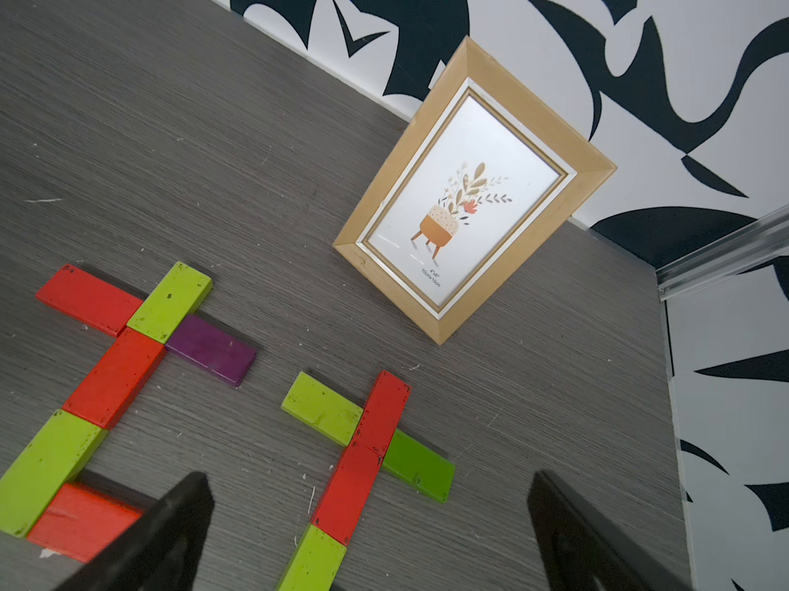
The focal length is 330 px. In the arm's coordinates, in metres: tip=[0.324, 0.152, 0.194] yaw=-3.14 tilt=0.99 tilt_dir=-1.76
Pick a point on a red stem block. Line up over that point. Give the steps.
Red stem block: pixel (83, 520)
Spot straight below the gripper: (311, 490)
Error right in the picture ≈ -0.133 m
Error up in the picture ≈ -0.016 m
Picture right, in the arm's axes = (cos(yaw), sin(yaw)) = (cos(-3.14), sin(-3.14)) = (-1.000, -0.002)
Picture up, in the arm's axes = (-sin(yaw), cos(yaw)) = (0.002, -1.000)
Move = error right × picture right + error up × picture up = -0.133 × (-1.000, -0.002) + (-0.016) × (0.002, -1.000) = (0.133, 0.016) m
New position = tip + move = (0.324, 0.152) + (0.133, 0.016) = (0.457, 0.168) m
Length of the move = √(0.133² + 0.016²) = 0.134 m
Already lined up (within 0.02 m)? 0.134 ≥ 0.02, so no
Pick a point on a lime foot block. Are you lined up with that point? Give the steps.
Lime foot block: pixel (56, 454)
Spot straight below the gripper: (311, 490)
Error right in the picture ≈ -0.158 m
Error up in the picture ≈ 0.016 m
Picture right, in the arm's axes = (cos(yaw), sin(yaw)) = (cos(-3.14), sin(-3.14)) = (-1.000, -0.002)
Picture up, in the arm's axes = (-sin(yaw), cos(yaw)) = (0.002, -1.000)
Move = error right × picture right + error up × picture up = -0.158 × (-1.000, -0.002) + 0.016 × (0.002, -1.000) = (0.158, -0.016) m
New position = tip + move = (0.324, 0.152) + (0.158, -0.016) = (0.482, 0.136) m
Length of the move = √(0.158² + (-0.016)²) = 0.159 m
Lined up (within 0.02 m)? 0.159 ≥ 0.02, so no
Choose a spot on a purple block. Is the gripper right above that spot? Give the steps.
Purple block: pixel (198, 341)
Spot straight below the gripper: (311, 490)
Error right in the picture ≈ -0.097 m
Error up in the picture ≈ 0.092 m
Picture right, in the arm's axes = (cos(yaw), sin(yaw)) = (cos(-3.14), sin(-3.14)) = (-1.000, -0.002)
Picture up, in the arm's axes = (-sin(yaw), cos(yaw)) = (0.002, -1.000)
Move = error right × picture right + error up × picture up = -0.097 × (-1.000, -0.002) + 0.092 × (0.002, -1.000) = (0.097, -0.092) m
New position = tip + move = (0.324, 0.152) + (0.097, -0.092) = (0.421, 0.060) m
Length of the move = √(0.097² + (-0.092)²) = 0.134 m
Lined up (within 0.02 m)? 0.134 ≥ 0.02, so no
